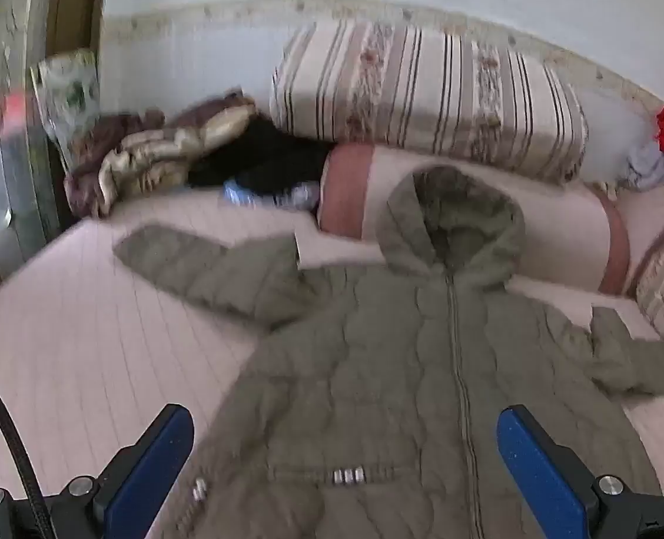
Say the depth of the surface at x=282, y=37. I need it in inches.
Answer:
35.0
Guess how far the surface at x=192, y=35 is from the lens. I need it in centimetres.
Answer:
91.1
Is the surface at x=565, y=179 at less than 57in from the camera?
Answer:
yep
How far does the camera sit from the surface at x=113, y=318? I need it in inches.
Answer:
22.3
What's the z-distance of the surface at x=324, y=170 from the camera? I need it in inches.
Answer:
33.0
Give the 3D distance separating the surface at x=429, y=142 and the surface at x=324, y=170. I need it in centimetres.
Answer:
25.2
